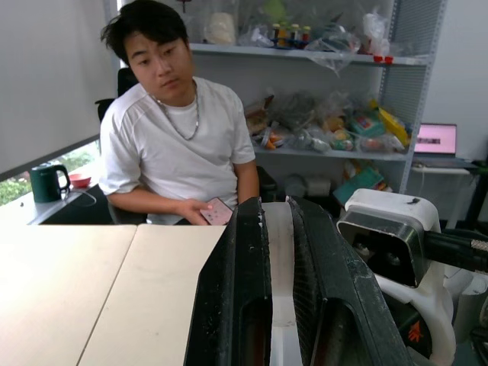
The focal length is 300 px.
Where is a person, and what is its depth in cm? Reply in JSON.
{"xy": [179, 146], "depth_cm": 88.6}
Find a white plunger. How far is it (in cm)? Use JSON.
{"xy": [278, 252], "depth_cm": 8.6}
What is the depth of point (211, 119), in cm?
90.5
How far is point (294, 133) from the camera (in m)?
1.594
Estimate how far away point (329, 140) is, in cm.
157.8
